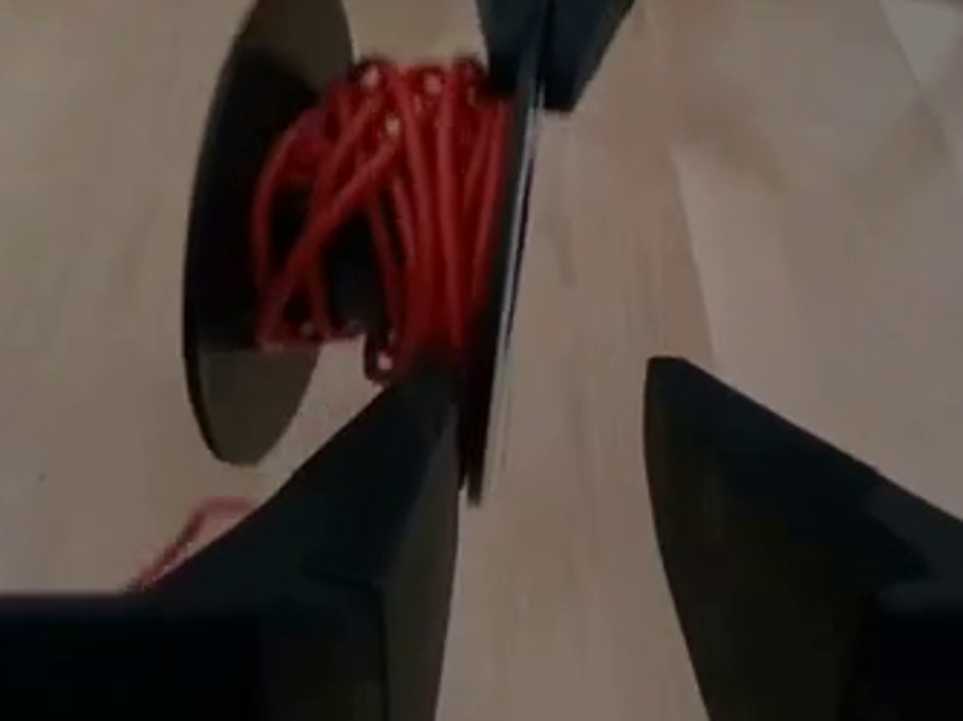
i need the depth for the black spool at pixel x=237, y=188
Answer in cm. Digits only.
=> 12.4
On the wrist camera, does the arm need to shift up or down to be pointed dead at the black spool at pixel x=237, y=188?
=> up
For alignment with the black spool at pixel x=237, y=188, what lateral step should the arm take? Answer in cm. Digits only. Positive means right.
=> -4.1
